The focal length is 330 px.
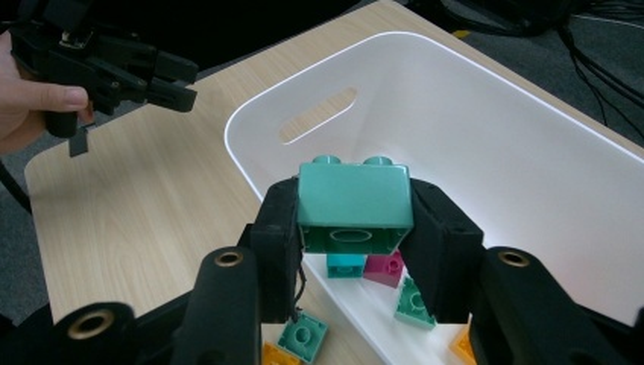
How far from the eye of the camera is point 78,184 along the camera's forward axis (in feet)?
1.263

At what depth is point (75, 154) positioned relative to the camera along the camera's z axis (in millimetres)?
410

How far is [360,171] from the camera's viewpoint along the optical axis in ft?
0.316

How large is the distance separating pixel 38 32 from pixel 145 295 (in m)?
0.235

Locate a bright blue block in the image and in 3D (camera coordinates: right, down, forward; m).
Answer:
(344,265), at (0.019, 0.070, 0.278)

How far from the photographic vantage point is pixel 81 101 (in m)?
0.264

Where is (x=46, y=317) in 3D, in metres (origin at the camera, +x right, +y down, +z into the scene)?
(-0.318, 0.156, 0.380)

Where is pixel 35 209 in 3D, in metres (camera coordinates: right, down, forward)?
(-0.322, 0.031, 0.369)

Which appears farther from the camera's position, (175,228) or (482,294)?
(175,228)

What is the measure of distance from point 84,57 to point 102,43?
3.5cm

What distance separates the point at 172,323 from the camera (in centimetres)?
6.5

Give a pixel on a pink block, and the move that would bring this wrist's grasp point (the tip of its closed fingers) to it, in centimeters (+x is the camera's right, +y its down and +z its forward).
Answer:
(385, 268), offset (4.4, 6.5, 16.2)

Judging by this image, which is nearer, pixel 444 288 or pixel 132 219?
pixel 444 288

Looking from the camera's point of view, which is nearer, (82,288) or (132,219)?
(82,288)

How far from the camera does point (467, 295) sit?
0.076 metres

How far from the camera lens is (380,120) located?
333 millimetres

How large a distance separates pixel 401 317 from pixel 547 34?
1.748m

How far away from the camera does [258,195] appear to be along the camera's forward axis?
0.186 meters

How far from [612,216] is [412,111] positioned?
0.167m
